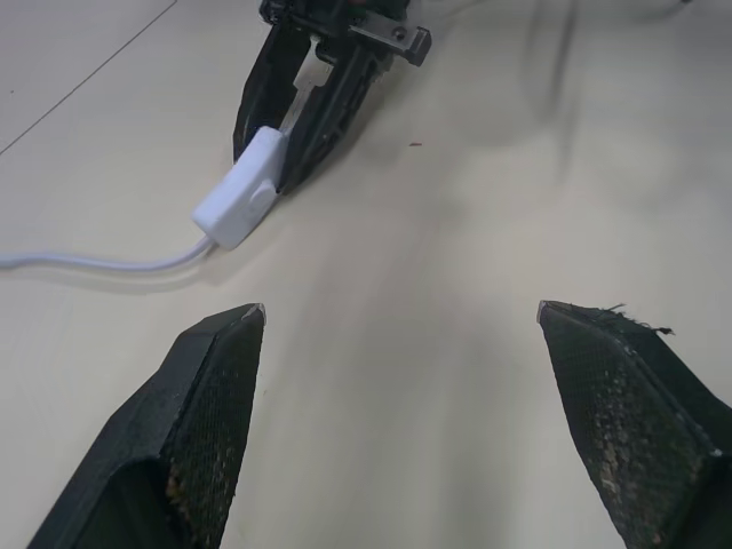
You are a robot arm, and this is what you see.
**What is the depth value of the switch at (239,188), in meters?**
The camera is 0.200 meters from the switch at (239,188).

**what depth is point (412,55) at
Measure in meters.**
The camera is 0.194 meters from point (412,55).

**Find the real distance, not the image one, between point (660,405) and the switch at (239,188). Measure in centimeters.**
My estimate is 17.8 centimeters.

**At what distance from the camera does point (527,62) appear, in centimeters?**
The camera is 25.7 centimeters from point (527,62).

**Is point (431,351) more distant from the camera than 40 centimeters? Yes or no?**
no

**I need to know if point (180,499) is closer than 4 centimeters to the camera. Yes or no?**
no

